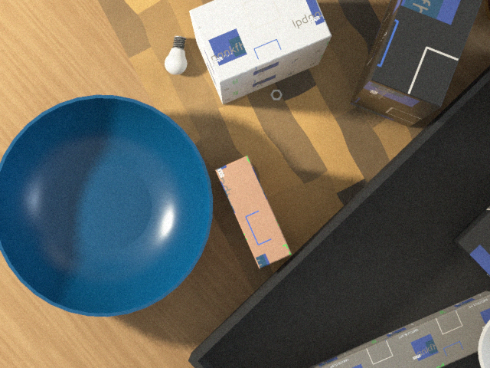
Q: Depth check: is the spot at (399,60) in front of the spot at (291,131) from the camera's point of view? Return a boolean.
A: true
Q: How far is the box at (253,211) from where the picture was taken in mm?
A: 1072mm
Q: How far does the bowl at (103,205) lie from the point of view of this shot in mm?
A: 1143mm
Q: How far is the bulb at (177,57) from me, looking through this camera in mm?
A: 1132mm
Q: Can you measure the bowl at (103,205) to the bulb at (177,57) in mm?
A: 153mm
Q: How long would a straight line from the box at (253,211) to the spot at (413,301) be in mm?
A: 184mm
